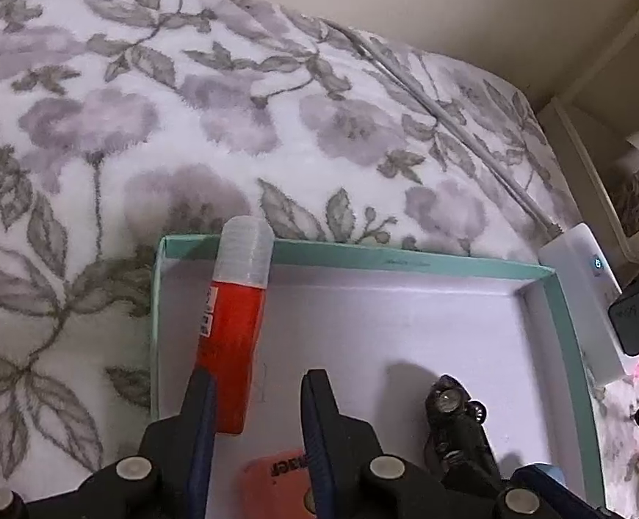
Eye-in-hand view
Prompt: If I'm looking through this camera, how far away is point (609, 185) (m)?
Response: Point (609, 185) sits about 0.619 m away.

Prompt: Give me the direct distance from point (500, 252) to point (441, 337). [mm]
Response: Around 91 mm, point to point.

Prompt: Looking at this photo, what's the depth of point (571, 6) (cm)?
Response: Somewhere near 36.6 cm.

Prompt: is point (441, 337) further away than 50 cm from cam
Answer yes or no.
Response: No

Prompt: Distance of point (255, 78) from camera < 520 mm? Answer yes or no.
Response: Yes

